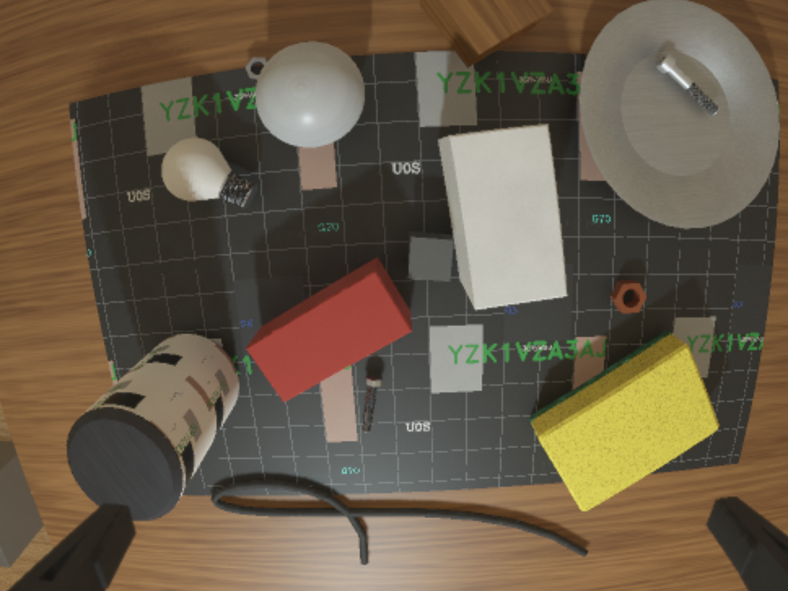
### For pointing straight at the ball located at x=310, y=95, is the needed shift up or down in the camera frame?
(A) up
(B) down
(A)

### Figure out the distance from the fingertips to the bolt located at x=370, y=399.
(A) 13.1 centimeters
(B) 27.0 centimeters
(B)

### Fingertips: closer than 20 centimeters to the surface at x=31, y=432?
(A) No
(B) Yes
(A)

### Is the target, the block located at x=482, y=12, left or right of where the fingers are?
(A) left
(B) right
(B)

### What's the remaining forward stroke to the cube located at x=430, y=256?
(A) 56.4 centimeters
(B) 23.6 centimeters
(C) 36.5 centimeters
(B)

### The block located at x=331, y=331: left or right of the hand?
(A) left
(B) right
(A)

### how much do i slide the jaws over and up or down so they're lined up on the block located at x=505, y=215
(A) 5.1 centimeters to the left, 2.5 centimeters down
(B) 5.1 centimeters to the right, 2.5 centimeters down
(C) 5.1 centimeters to the left, 2.5 centimeters up
(D) 5.1 centimeters to the right, 2.5 centimeters up
(D)

### How far should I advance the hand so its fingertips are level with the can located at x=153, y=427?
(A) 28.5 centimeters
(B) 14.3 centimeters
(B)

